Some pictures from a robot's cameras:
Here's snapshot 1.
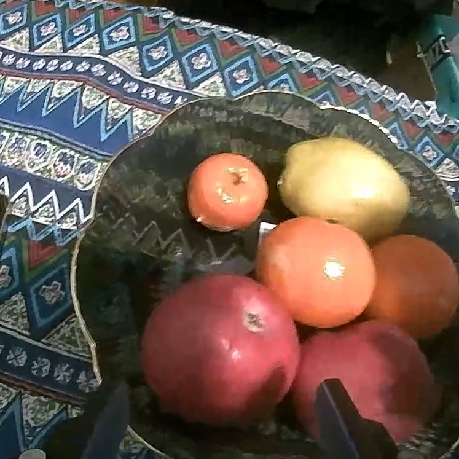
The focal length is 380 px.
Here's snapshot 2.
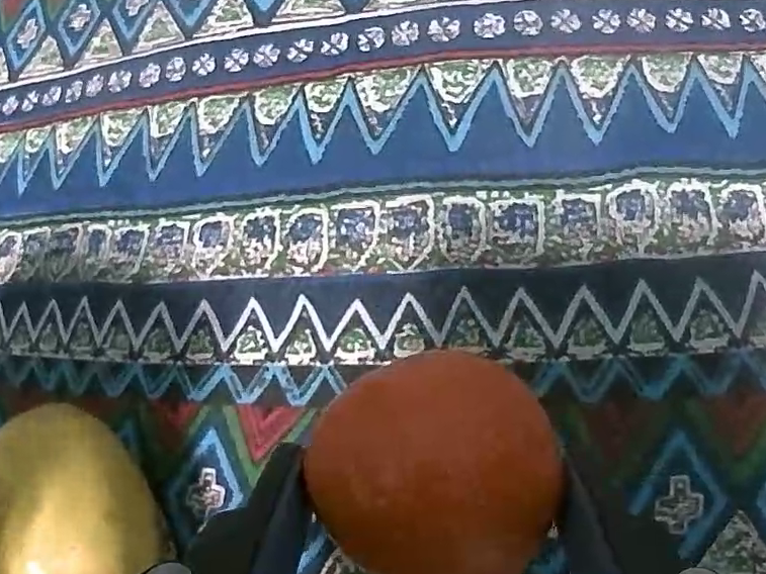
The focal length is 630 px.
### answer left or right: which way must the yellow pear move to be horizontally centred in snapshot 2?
Right

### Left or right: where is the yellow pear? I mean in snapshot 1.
Right

